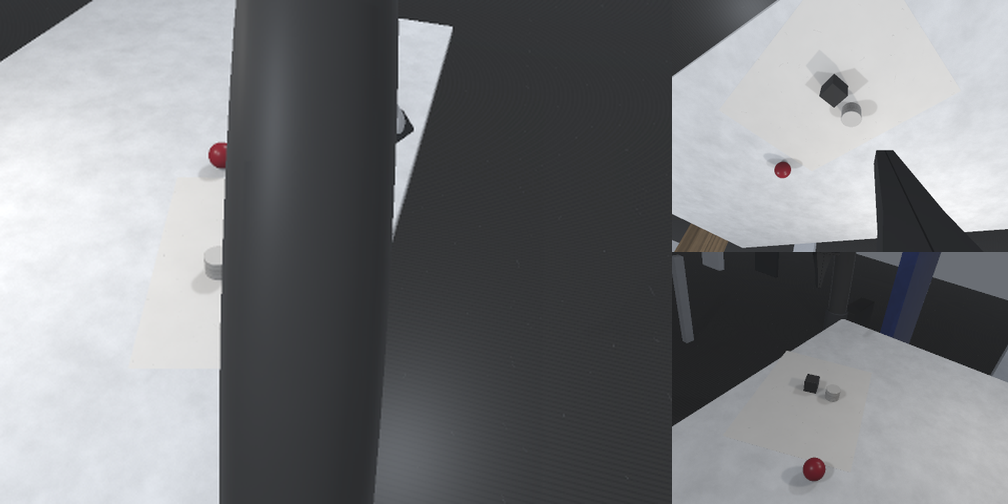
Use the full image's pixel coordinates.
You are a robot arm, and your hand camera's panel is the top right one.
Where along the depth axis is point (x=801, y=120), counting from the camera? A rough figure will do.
0.41 m
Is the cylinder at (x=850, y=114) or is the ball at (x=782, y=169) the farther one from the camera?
the ball
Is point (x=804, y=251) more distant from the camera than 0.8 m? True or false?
true
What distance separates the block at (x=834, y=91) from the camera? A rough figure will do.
0.32 m
